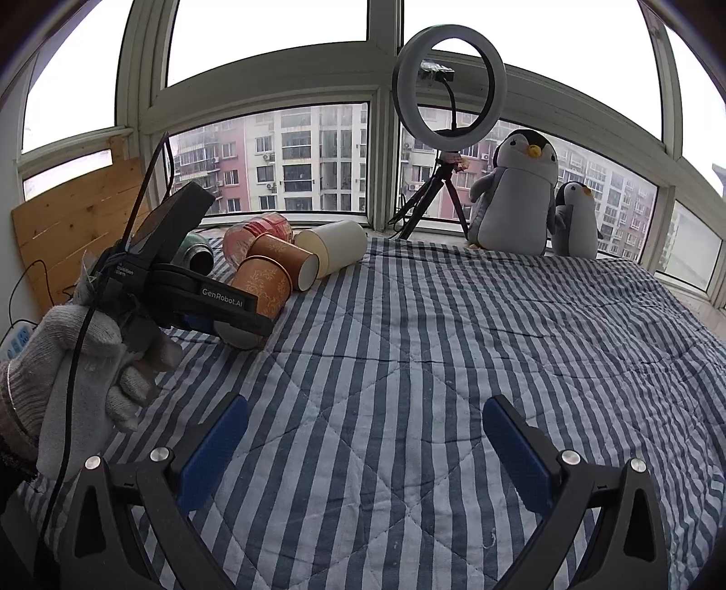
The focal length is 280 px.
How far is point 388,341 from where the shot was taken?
0.29 meters

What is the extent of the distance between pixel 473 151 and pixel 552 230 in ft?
0.84

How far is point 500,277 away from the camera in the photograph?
0.43 meters

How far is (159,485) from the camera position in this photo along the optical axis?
48 millimetres

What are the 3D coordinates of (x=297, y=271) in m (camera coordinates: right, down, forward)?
(-0.084, -0.056, 0.346)

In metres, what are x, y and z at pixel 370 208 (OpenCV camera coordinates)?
(0.016, -0.251, 0.625)

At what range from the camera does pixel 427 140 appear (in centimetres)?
40.3

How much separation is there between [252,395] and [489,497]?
210 millimetres

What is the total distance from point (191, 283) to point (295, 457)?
141 mm

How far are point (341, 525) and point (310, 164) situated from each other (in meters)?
0.70

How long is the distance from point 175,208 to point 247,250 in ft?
0.80

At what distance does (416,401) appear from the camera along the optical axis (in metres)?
0.23

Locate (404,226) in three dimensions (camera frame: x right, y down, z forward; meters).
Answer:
(0.081, -0.174, 0.526)

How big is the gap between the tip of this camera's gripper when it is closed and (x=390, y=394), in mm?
112

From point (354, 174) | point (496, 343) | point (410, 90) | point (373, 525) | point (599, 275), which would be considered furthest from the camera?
point (354, 174)

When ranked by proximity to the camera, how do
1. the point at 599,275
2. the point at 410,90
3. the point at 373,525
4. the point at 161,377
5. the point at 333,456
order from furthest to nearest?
the point at 599,275
the point at 410,90
the point at 161,377
the point at 333,456
the point at 373,525

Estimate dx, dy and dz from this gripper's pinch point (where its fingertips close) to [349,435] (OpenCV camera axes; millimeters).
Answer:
(-12, 55, 71)

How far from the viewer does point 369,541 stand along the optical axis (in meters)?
0.13

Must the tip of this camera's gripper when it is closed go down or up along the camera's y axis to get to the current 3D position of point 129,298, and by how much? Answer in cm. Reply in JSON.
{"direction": "up", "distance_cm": 4.7}

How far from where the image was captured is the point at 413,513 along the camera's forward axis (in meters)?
0.15

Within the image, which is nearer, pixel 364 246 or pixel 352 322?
pixel 352 322

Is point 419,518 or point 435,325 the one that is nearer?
point 419,518

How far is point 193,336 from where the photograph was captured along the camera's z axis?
0.29 meters

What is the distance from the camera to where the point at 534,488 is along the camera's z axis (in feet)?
0.20

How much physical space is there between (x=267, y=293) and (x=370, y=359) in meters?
0.12

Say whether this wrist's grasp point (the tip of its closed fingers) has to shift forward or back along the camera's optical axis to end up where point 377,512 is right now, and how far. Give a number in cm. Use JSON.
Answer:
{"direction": "forward", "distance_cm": 2.0}

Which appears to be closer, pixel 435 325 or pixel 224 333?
pixel 224 333
